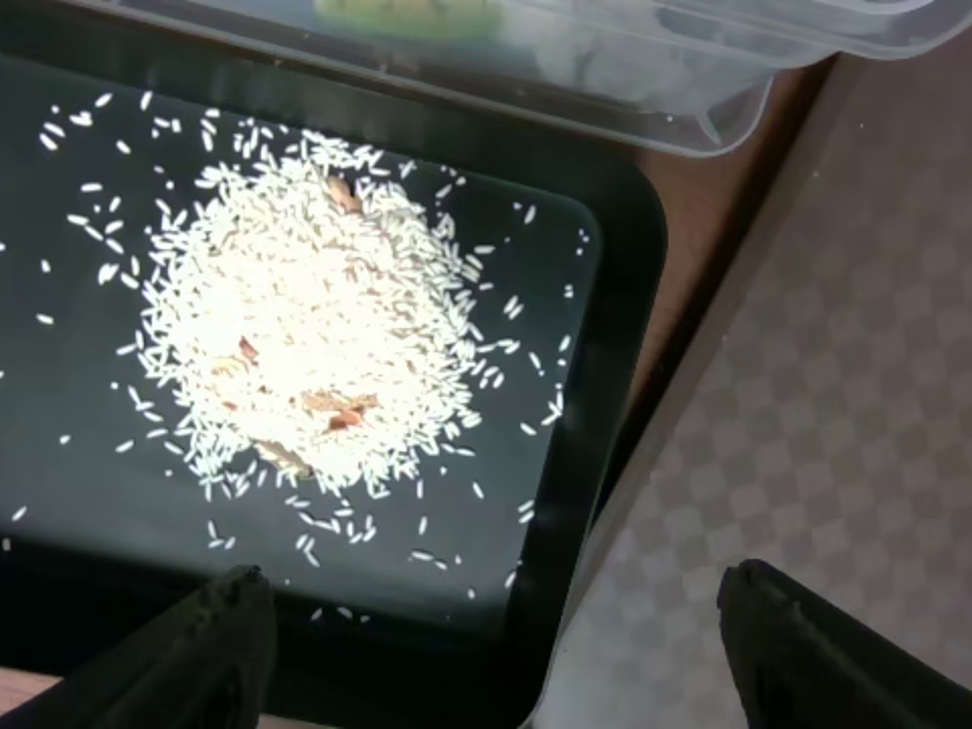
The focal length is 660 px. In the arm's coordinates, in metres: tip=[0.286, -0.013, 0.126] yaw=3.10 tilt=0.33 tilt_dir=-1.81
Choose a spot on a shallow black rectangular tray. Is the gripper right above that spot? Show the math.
Shallow black rectangular tray: at (27, 608)
Going straight down, the gripper lands at: (465, 412)
Offset right in the image ≈ -0.148 m
Offset up in the image ≈ -0.066 m
Image right, in the arm's axes = (cos(yaw), sin(yaw)) = (cos(3.10), sin(3.10)) = (-0.999, 0.042)
Image up, in the arm's axes = (-sin(yaw), cos(yaw)) = (-0.042, -0.999)
Move = offset right × image right + offset up × image up = -0.148 × (-0.999, 0.042) + (-0.066) × (-0.042, -0.999) = (0.151, 0.060) m
New position = tip + move = (0.286, -0.013) + (0.151, 0.060) = (0.437, 0.047) m
Distance to move = √(0.151² + 0.060²) = 0.162 m
Lined up (within 0.02 m)? 0.162 ≥ 0.02, so no
